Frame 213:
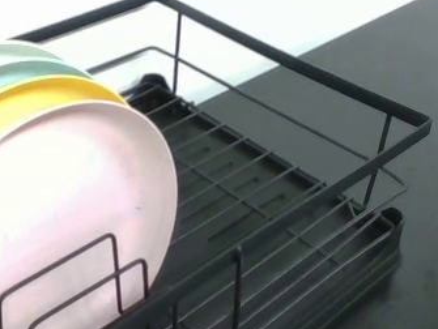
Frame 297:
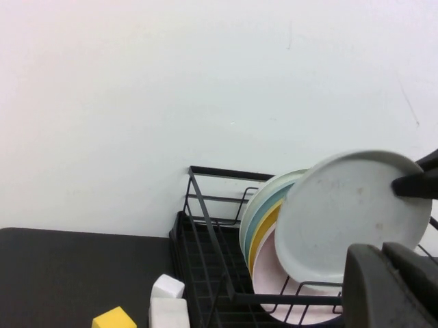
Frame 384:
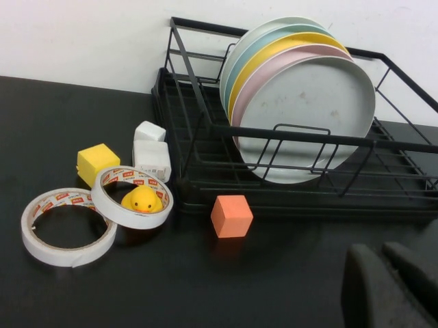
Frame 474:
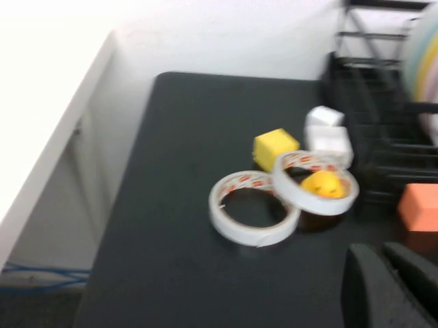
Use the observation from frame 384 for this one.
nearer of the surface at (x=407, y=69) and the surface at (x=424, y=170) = surface at (x=424, y=170)
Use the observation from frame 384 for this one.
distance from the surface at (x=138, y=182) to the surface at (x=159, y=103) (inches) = 8.1
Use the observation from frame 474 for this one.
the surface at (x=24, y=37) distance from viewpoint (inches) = 28.4
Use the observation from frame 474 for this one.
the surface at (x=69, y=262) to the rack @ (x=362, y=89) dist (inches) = 36.2
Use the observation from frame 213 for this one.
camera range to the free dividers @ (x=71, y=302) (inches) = 19.7
